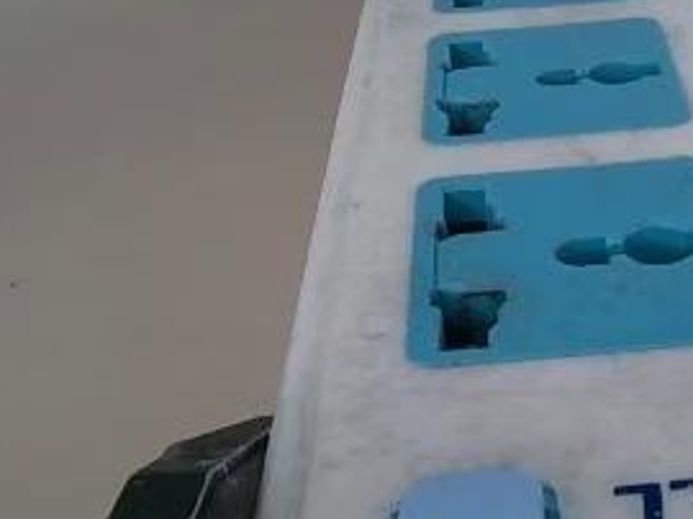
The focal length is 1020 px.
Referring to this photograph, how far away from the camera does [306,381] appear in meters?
0.09

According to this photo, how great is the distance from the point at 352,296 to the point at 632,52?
0.195ft

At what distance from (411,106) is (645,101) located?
3.0cm

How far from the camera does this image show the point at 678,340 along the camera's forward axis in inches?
3.37

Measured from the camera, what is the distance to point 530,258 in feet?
0.33

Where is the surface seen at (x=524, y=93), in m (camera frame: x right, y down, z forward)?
(0.023, -0.021, 0.130)

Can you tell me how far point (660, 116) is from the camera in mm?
120

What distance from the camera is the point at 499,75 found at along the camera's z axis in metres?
0.14

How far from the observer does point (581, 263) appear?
0.10m

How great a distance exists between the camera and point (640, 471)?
73 millimetres

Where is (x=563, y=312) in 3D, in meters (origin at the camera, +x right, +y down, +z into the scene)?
(0.020, 0.005, 0.092)

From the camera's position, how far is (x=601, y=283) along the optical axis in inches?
3.75

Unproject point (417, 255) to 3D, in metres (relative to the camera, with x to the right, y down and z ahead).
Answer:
(0.007, 0.000, 0.105)

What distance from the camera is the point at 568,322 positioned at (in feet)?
0.30
